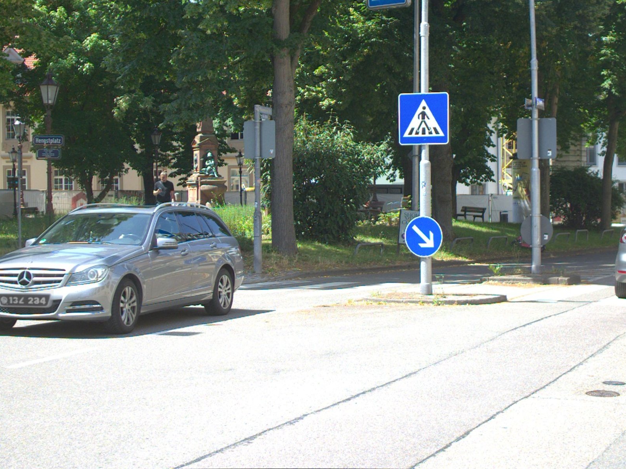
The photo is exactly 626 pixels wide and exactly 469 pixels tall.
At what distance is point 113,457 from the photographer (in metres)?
7.90

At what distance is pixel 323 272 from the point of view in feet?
89.0

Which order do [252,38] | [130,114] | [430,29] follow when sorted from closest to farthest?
[252,38], [430,29], [130,114]

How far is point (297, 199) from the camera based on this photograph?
29.1 meters

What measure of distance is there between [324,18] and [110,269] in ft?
49.9

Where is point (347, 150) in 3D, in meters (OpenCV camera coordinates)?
(0.89, -2.15, 34.35)

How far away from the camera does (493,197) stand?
7450cm

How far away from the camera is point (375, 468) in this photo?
25.3 ft

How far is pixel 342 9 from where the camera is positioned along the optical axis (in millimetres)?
30681

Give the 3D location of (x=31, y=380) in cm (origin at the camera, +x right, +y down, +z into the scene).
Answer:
(-233, 120, 1107)

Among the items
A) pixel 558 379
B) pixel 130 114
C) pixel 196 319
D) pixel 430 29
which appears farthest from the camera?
pixel 130 114

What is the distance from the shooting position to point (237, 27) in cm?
2885

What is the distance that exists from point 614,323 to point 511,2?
1962cm

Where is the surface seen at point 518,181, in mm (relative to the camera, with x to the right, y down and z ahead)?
(12218, -3130, 79859)

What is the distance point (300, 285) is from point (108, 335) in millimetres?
9467

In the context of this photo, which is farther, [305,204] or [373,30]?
[373,30]

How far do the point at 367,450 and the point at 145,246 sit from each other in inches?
307

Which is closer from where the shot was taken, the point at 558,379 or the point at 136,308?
the point at 558,379

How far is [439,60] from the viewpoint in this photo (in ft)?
121

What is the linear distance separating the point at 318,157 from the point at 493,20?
6.16m

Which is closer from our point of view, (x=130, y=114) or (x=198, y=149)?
(x=130, y=114)

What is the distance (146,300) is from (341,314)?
3.14 metres

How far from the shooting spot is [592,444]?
337 inches
